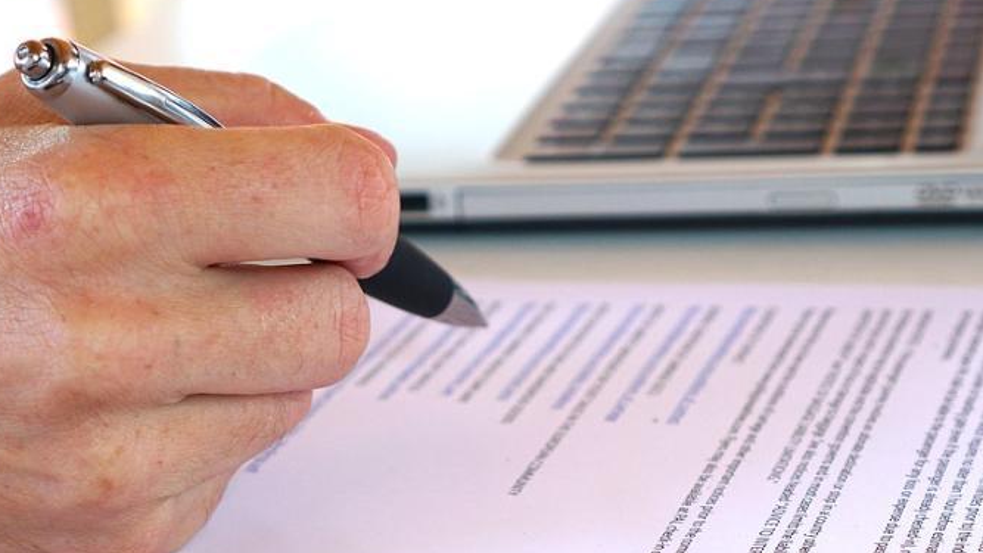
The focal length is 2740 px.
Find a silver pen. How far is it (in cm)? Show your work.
Position in the image: (158, 103)
Opposite edges: (21, 44), (487, 322)
Apparent span = √((487 − 21)² + (322 − 44)²) = 543 px
Physical span ≈ 12.0 cm
Distance from the camera = focal length × physical span / apparent span = 2740 × 12.0 / 543 = 60.6 cm
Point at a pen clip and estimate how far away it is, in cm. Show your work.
Position in the image: (145, 95)
Opposite edges: (84, 64), (218, 127)
Apparent span = √((218 − 84)² + (127 − 64)²) = 148 px
Physical span ≈ 3.3 cm
Distance from the camera = focal length × physical span / apparent span = 2740 × 3.3 / 148 = 61.1 cm
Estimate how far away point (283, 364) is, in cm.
62.9
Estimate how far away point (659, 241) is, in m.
0.862
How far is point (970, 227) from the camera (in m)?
0.838
